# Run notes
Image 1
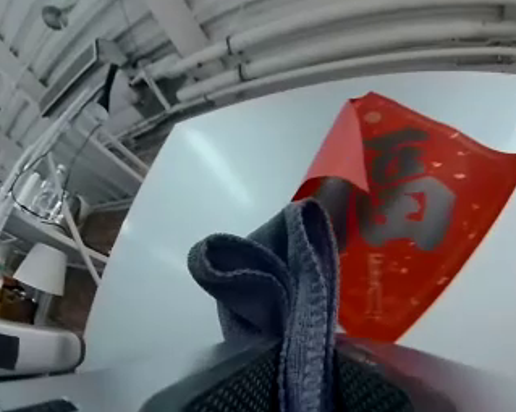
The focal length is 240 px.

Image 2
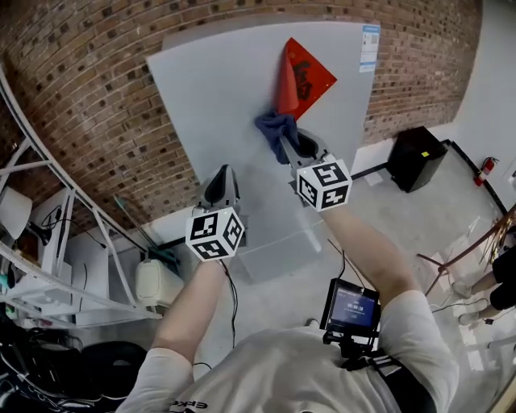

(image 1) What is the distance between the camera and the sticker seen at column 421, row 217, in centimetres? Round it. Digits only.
11
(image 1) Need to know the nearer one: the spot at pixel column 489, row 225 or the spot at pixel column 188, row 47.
spot at pixel column 489, row 225
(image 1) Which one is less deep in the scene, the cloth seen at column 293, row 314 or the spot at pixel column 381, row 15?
cloth seen at column 293, row 314
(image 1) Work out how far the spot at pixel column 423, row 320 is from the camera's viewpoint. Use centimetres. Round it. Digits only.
10
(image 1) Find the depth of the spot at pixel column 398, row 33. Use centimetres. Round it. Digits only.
86
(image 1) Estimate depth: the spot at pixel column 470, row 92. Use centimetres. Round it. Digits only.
15
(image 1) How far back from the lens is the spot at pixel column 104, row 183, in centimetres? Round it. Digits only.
133
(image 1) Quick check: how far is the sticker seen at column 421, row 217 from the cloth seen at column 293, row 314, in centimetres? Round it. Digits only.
9
